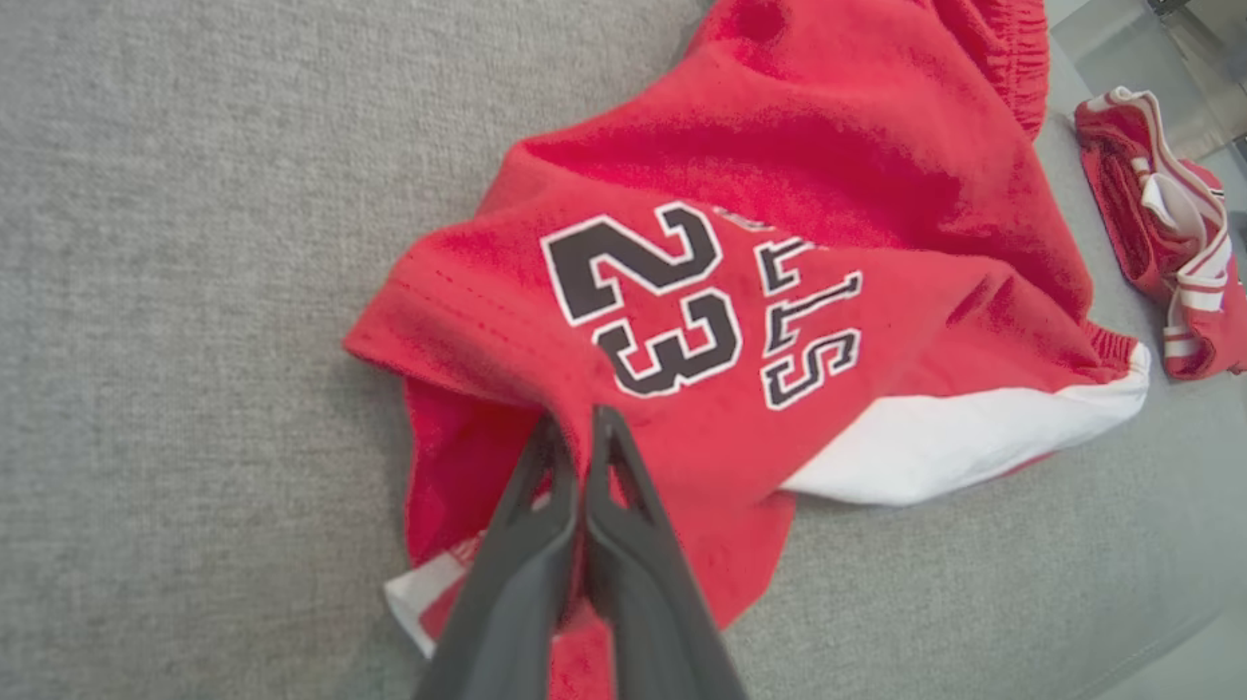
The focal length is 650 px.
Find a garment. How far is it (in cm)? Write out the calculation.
Location: (1157, 193)
Edge pixels: (1117, 253), (1226, 212)
Apparent size = √((1226 - 1117)² + (253 - 212)²) = 116 px
Physical size ≈ 5.8 cm
Depth = focal length · physical size / apparent size = 650 · 5.8 / 116 = 32.5 cm
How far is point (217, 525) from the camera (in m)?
0.107
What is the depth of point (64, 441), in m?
0.099
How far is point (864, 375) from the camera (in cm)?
14.1
